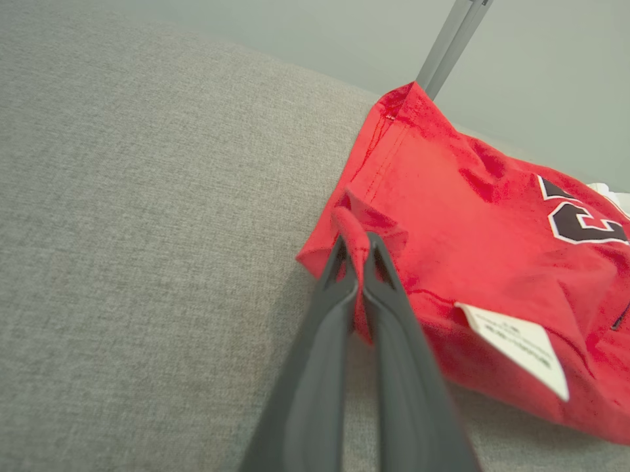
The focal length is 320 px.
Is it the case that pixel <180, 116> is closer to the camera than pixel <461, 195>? Yes
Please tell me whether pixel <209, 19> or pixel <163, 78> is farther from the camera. pixel <209, 19>
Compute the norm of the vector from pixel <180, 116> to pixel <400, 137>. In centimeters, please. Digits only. 16.8
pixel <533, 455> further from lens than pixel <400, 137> No
